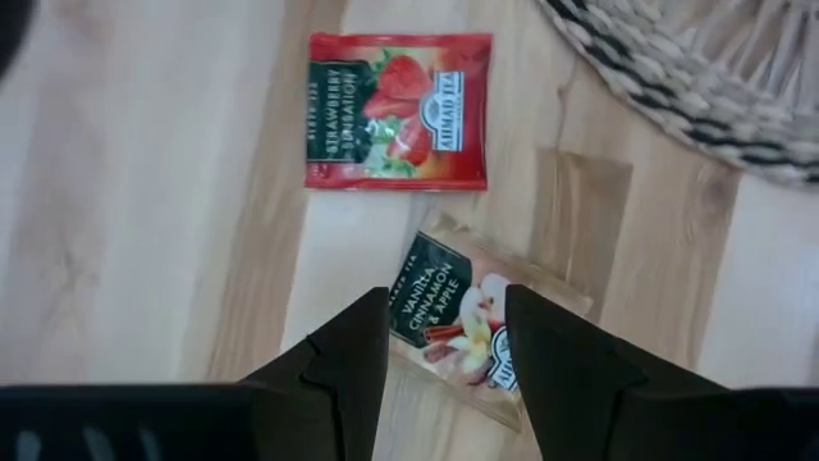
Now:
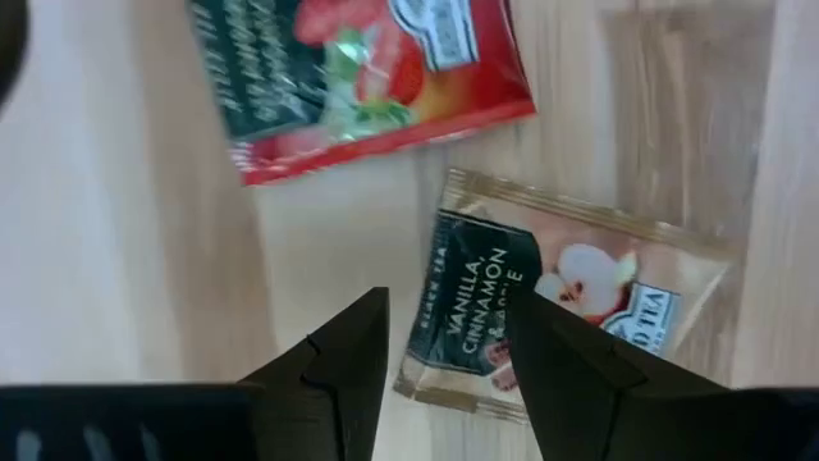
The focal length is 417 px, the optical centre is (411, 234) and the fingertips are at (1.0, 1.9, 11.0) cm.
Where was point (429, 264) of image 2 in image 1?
[403, 264]
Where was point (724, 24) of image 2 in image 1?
[604, 171]
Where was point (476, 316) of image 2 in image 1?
[423, 305]
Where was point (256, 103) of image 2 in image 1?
[329, 142]
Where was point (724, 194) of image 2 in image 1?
[593, 267]
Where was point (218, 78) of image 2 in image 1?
[312, 124]
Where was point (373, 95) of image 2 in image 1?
[396, 156]
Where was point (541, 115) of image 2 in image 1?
[491, 193]
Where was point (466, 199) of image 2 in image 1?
[436, 228]
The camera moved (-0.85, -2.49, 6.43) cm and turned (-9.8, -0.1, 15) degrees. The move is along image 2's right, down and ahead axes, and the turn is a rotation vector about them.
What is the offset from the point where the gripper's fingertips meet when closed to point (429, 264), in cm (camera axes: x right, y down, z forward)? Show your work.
Same point in image 1: (403, 264)
Lens distortion: small
With the camera's turn undone = (403, 264) rotated by (9.8, 0.1, -15) degrees = (402, 194)
Shift in y = 194 - 264 = -70 px
Pixels from centre = 194 - 234 = -40 px
Depth = (focal length × move down - pixels from centre × move ahead) / shift = (417 × (-2.49) - (-40) × 6.43) / (-70) = (-1038.33 - (-257.2)) / (-70) = -781.13 / (-70) = 11.2 cm
Right of the camera = (x - centre x) × depth / focal length = (429 - 411) × 11.2 / 417 = 0.5 cm
Down from the camera = (y - centre y) × depth / focal length = (264 - 234) × 11.2 / 417 = 0.8 cm
Offset = (right, down, depth) - fingertips = (0.5, 0.8, 11.2) - (1.0, 1.9, 11.0) = (-0.5, -1.1, 0.2) cm
Between the fingers? maybe
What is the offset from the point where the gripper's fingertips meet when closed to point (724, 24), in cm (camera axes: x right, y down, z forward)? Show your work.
Same point in image 1: (604, 171)
Lens distortion: small
With the camera's turn undone = (604, 171) rotated by (9.8, 0.1, -15) degrees = (581, 44)
Shift in x = 581 - 724 = -143 px
Pixels from centre = 581 - 411 = 170 px
Depth = (focal length × move right - pixels from centre × move ahead) / shift = (417 × (-0.85) - 170 × 6.43) / (-143) = (-354.45 - 1093.1) / (-143) = -1447.55 / (-143) = 10.1 cm
Right of the camera ≈ 7.7 cm
Down from the camera ≈ -5.2 cm
Offset = (right, down, depth) - fingertips = (7.7, -5.2, 10.1) - (1.0, 1.9, 11.0) = (6.7, -7.1, -0.9) cm
Between the fingers? no
